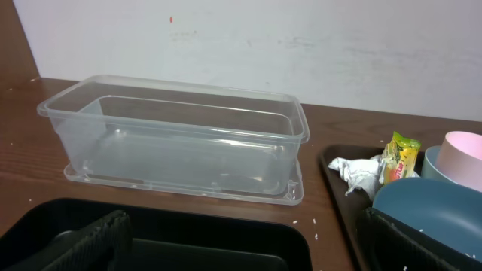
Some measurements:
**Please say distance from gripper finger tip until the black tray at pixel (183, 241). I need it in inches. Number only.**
7

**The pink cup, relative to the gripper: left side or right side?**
right

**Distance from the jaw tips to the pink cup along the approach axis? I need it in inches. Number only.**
8

